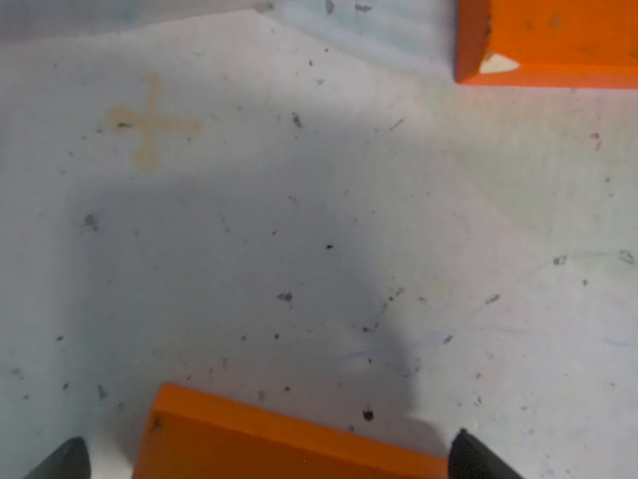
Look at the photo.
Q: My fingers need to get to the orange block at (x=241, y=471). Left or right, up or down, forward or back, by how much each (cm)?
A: Your fingertips get to the orange block at (x=241, y=471) if you move the hand 0.6 cm to the left, 0.1 cm down and 0.7 cm back.
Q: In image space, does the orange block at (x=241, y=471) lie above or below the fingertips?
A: The orange block at (x=241, y=471) appears below the fingertips in the photo.
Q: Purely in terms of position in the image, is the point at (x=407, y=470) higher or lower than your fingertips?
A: The point at (x=407, y=470) is lower in the image.
